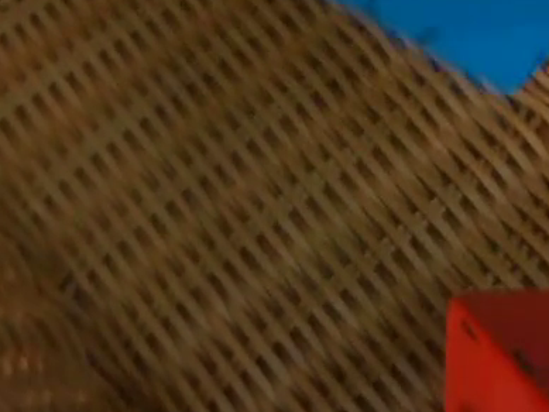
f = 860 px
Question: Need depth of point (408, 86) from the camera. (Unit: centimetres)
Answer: 23.3

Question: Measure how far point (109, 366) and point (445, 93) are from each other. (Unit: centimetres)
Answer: 11.3

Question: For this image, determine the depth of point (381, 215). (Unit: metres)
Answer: 0.222

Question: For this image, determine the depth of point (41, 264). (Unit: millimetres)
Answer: 232

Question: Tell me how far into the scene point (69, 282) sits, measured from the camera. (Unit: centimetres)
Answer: 22.9

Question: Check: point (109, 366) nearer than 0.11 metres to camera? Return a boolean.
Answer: False

